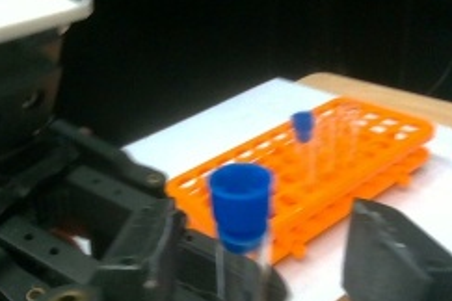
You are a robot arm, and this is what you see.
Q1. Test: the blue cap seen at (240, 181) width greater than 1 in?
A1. No

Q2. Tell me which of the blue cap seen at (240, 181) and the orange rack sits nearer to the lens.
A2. The blue cap

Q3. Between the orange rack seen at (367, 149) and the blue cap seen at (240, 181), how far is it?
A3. 12 in

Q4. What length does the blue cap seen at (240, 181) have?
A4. 1 in

